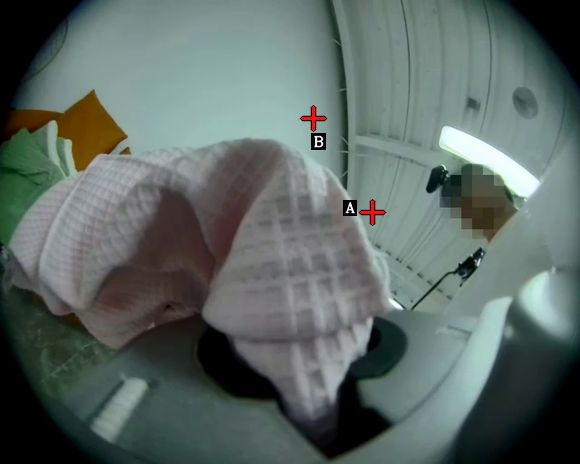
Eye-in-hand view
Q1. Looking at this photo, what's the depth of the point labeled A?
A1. Approximately 235 centimetres

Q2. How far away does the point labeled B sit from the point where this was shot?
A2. Approximately 130 centimetres

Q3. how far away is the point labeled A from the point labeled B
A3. Approximately 189 centimetres

